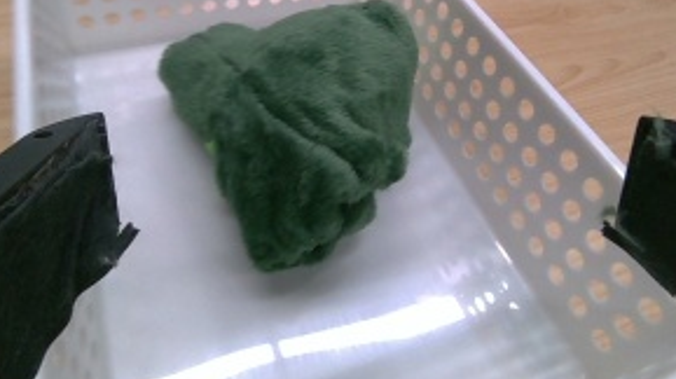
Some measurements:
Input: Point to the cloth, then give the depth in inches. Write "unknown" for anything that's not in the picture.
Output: (309, 125), 7.8 inches
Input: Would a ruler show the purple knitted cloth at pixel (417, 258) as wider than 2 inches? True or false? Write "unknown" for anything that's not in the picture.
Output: unknown
